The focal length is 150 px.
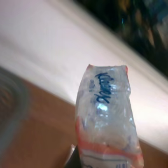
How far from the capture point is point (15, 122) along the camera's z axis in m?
0.58

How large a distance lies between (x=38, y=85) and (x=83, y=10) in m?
0.41

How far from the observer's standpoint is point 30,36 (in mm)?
557

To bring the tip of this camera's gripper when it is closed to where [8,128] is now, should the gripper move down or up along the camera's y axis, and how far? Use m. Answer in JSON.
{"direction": "down", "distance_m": 0.120}

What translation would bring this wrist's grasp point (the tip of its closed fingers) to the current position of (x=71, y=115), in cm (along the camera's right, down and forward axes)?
(-7.0, 11.8, 64.0)

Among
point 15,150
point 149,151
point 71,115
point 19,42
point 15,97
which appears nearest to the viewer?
point 15,150

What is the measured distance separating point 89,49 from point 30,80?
0.33 metres

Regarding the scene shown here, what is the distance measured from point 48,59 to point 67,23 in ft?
0.58

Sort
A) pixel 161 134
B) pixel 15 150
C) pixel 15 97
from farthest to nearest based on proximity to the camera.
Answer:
1. pixel 161 134
2. pixel 15 97
3. pixel 15 150

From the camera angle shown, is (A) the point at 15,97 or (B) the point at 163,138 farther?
(B) the point at 163,138

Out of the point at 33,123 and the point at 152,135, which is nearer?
the point at 33,123

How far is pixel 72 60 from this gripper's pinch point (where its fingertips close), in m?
0.52

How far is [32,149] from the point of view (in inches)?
22.27

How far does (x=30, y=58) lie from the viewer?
2.059 feet

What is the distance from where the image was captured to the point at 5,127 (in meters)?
0.56

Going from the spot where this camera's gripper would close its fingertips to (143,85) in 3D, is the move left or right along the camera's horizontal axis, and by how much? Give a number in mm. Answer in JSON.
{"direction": "right", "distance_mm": 241}

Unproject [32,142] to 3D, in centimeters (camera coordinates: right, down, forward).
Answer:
(-18.5, 21.5, 57.9)

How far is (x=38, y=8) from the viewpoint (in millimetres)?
483

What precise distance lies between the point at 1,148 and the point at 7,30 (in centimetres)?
39.3

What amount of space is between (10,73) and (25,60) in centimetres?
10.1

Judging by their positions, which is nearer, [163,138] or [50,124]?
[50,124]

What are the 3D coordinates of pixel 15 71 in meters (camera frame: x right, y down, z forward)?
(-0.293, -0.053, 0.693)

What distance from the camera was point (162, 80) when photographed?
1.920 ft

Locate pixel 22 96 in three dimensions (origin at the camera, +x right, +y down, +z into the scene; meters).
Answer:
(-0.248, 0.051, 0.656)

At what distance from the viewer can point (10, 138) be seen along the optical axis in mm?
548

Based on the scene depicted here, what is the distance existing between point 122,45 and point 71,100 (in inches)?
15.08

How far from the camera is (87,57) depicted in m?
0.57
